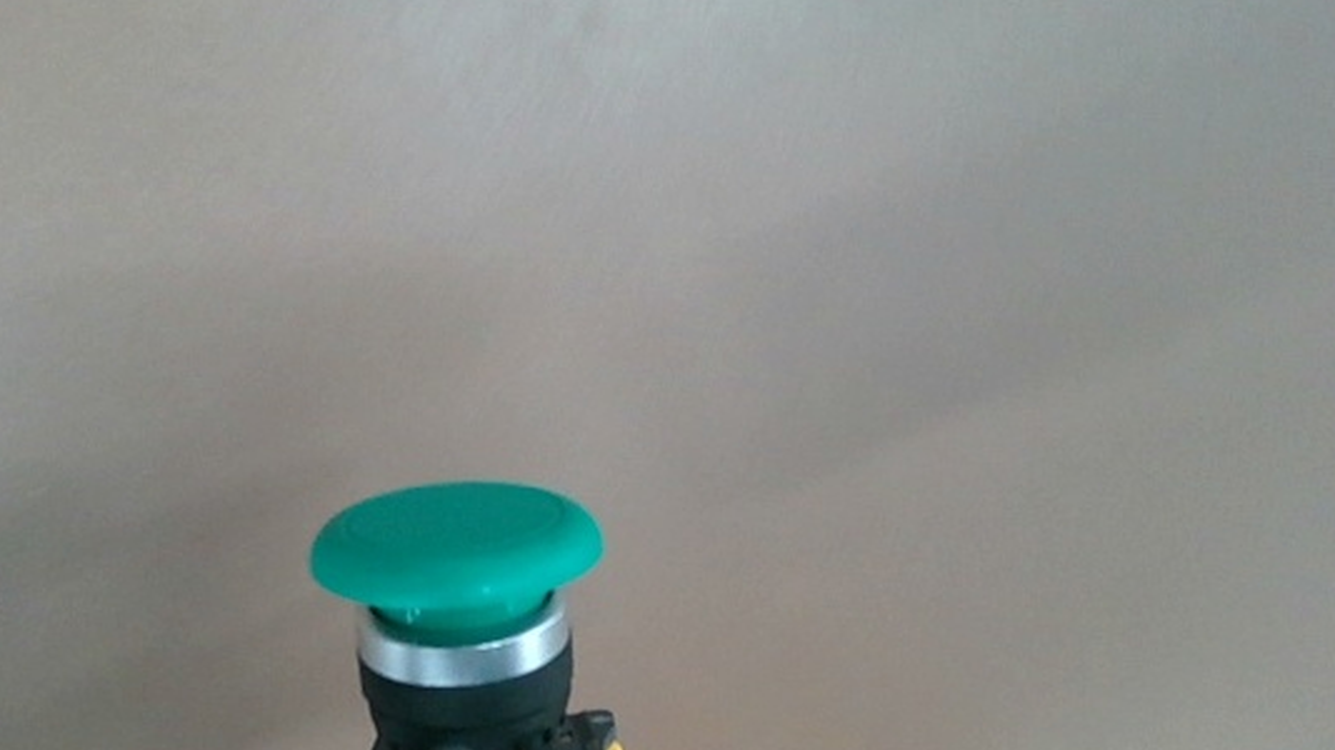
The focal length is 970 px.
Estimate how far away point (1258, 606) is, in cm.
37.4
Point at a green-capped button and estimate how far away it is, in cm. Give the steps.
Pixel: (456, 563)
Edges: (311, 563), (593, 563)
Span in the image = 593 - 311 = 282 px
Real span ≈ 3.6 cm
Distance = focal length * real span / span in the image = 970 * 3.6 / 282 = 12.4 cm
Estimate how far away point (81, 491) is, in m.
0.29
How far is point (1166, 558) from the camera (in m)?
0.36
